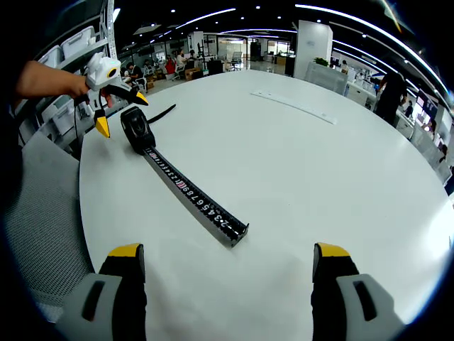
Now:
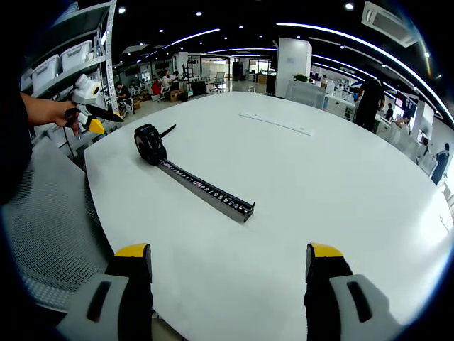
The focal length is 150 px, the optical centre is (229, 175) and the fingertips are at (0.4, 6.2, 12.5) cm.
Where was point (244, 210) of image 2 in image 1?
[234, 232]
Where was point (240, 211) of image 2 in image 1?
[228, 232]
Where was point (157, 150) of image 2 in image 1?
[143, 137]
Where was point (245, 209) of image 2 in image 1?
[235, 230]
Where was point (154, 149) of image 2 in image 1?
[139, 136]
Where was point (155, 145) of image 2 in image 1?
[140, 132]
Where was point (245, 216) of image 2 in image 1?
[236, 239]
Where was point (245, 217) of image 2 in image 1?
[234, 241]
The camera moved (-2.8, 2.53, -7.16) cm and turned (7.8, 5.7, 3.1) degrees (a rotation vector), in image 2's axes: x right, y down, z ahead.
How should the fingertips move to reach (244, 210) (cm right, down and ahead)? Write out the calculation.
In image 1: (234, 232)
Lens distortion: small
Without the rotation = (234, 232) rotated by (-7.8, -5.7, -3.1) degrees = (223, 257)
Shift in y = 257 − 210 = 47 px
Pixels from centre = 257 − 175 = 82 px
Depth = (focal length × move down − pixels from centre × move ahead) / shift = (150 × 2.53 − 82 × (-7.16)) / 47 = (379.5 − (-587.12)) / 47 = 966.62 / 47 = 20.6 cm
Right of the camera = (x − centre x) × depth / focal length = (244 − 229) × 20.6 / 150 = 2.1 cm
Down from the camera = (y − centre y) × depth / focal length = (210 − 175) × 20.6 / 150 = 4.8 cm
From the fingertips = (right, down, depth) − fingertips = (2.1, 4.8, 20.6) − (0.4, 6.2, 12.5) = (1.7, -1.4, 8.1) cm
Between the fingers? no
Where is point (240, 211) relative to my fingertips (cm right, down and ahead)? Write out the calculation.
In image 1: (228, 232)
Lens distortion: small
Without the rotation = (228, 232) rotated by (-7.8, -5.7, -3.1) degrees = (216, 258)
Shift in y = 258 − 211 = 47 px
Pixels from centre = 258 − 175 = 83 px
Depth = (focal length × move down − pixels from centre × move ahead) / shift = (150 × 2.53 − 83 × (-7.16)) / 47 = (379.5 − (-594.28)) / 47 = 973.78 / 47 = 20.7 cm
Right of the camera = (x − centre x) × depth / focal length = (240 − 229) × 20.7 / 150 = 1.5 cm
Down from the camera = (y − centre y) × depth / focal length = (211 − 175) × 20.7 / 150 = 5.0 cm
From the fingertips = (right, down, depth) − fingertips = (1.5, 5.0, 20.7) − (0.4, 6.2, 12.5) = (1.1, -1.2, 8.2) cm
Between the fingers? no
